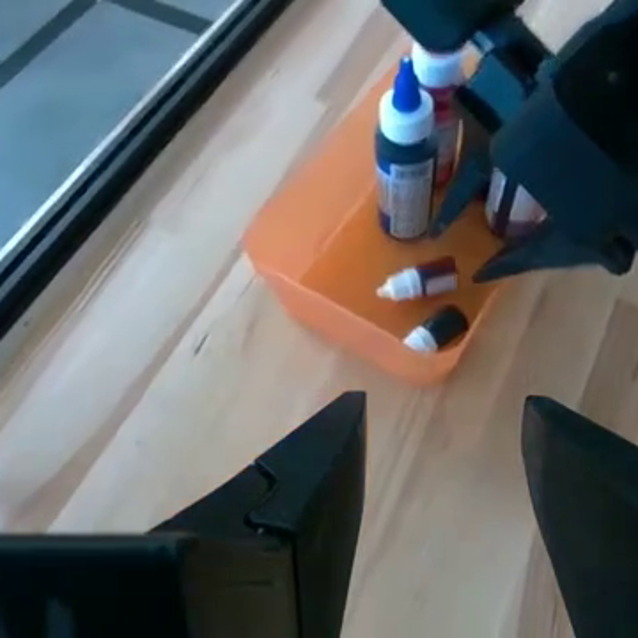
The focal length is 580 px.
What's the blue bottle @ (404, 142)'s width? In metres, please.
roughly 0.032 metres
When you look at this picture and think about how far things are from the camera, which would you say is nearer, the orange tray @ (321, 250) or the blue bottle @ (404, 142)?
the blue bottle
Could you tell me how far apart the orange tray @ (321, 250) and the blue bottle @ (404, 142) really are? In metres, please.
roughly 0.097 metres
